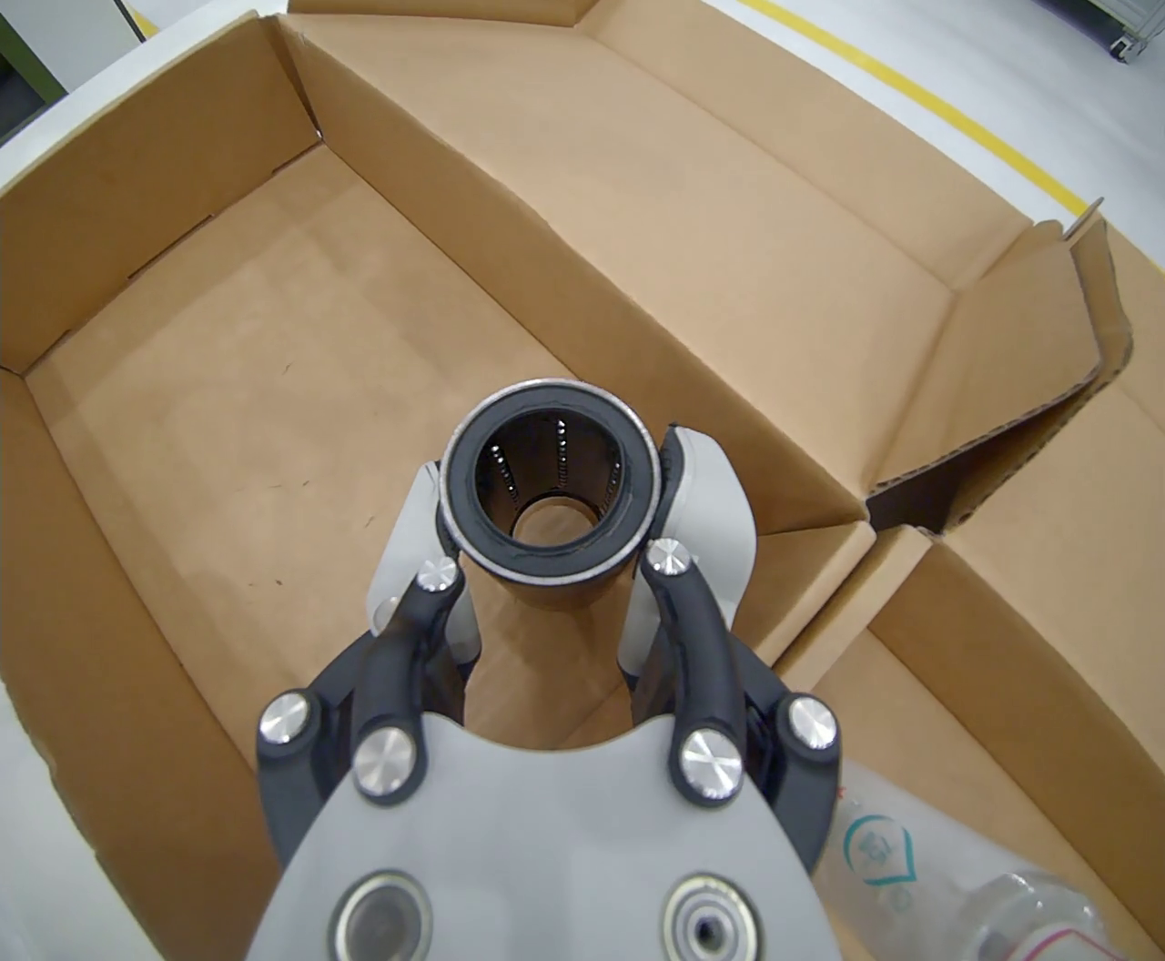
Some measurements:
In the real world, how wide is the black cylindrical bearing?
Options: 0.052 metres | 0.024 metres | 0.111 metres | 0.011 metres
-> 0.052 metres
Where along the depth axis is the black cylindrical bearing, counting from the camera?
Options: 0.141 metres | 0.097 metres
-> 0.097 metres
